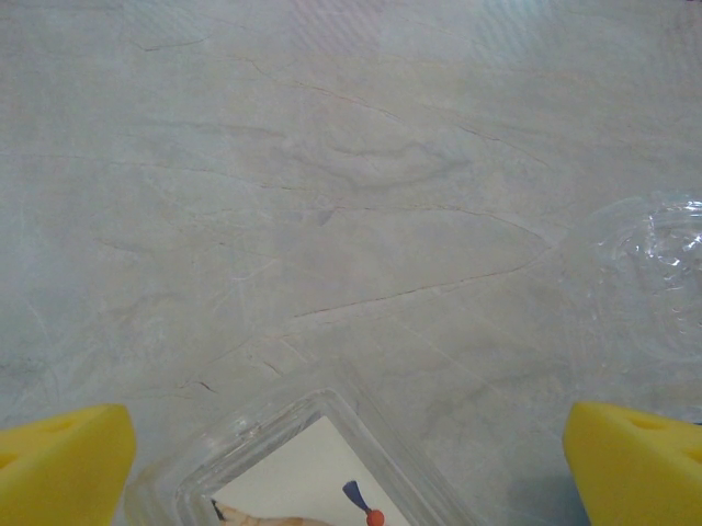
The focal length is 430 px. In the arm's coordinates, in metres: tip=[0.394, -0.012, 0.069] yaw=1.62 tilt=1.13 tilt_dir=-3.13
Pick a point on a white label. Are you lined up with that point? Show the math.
White label: pixel (275, 482)
Going straight down, the gripper lands at: (348, 427)
Error right in the image ≈ -0.014 m
Error up in the image ≈ -0.013 m
Image right, in the arm's axes = (cos(yaw), sin(yaw)) = (cos(1.62), sin(1.62)) = (-0.049, 0.999)
Image up, in the arm's axes = (-sin(yaw), cos(yaw)) = (-0.999, -0.049)
Move = error right × image right + error up × image up = -0.014 × (-0.049, 0.999) + (-0.013) × (-0.999, -0.049) = (0.014, -0.013) m
Goal = tip + move = (0.394, -0.012) + (0.014, -0.013) = (0.408, -0.025) m
Length of the move = √(0.014² + (-0.013)²) = 0.019 m
Lined up (within 0.02 m)? 0.019 < 0.02, so yes
